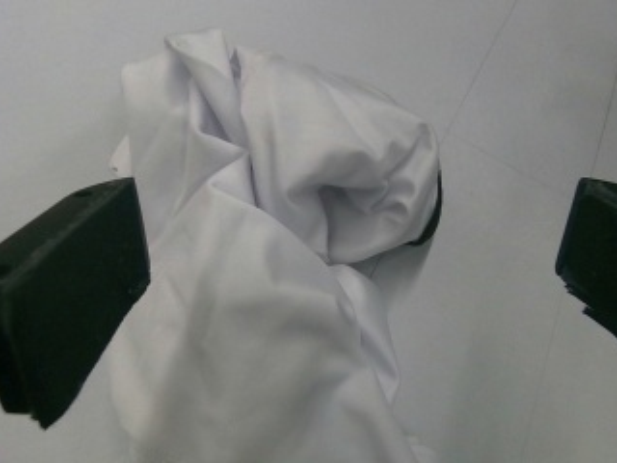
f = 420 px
**Which object lies further away from the lens, the bunched cloth @ (274, 251) or pixel (361, 54)? Answer in JSON.**
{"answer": "pixel (361, 54)"}

**Checking: how far is pixel (473, 417) from my camera right now? I need it in inches. Answer in JSON.**
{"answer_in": 7.0}

**Tell me by how much pixel (402, 313) is farther from the camera than pixel (380, 134). I need it in inches. Answer in JSON.**
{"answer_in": 1.8}

**In the actual world, the bunched cloth @ (274, 251) is how far from pixel (328, 68)? I need it in inches. Answer in JSON.**
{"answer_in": 6.6}

**Please give distance of pixel (535, 323) from pixel (402, 313). I need it in inches. Answer in JSON.**
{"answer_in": 2.7}

**distance from camera to pixel (535, 323)? I need it in inches. Answer in JSON.**
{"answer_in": 8.0}

**Give me the depth of pixel (91, 20). I need it in inches. Answer in JSON.**
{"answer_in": 10.0}

**What distance is pixel (328, 68) from the camera at? I need it in inches. Answer in JSON.**
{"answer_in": 10.3}

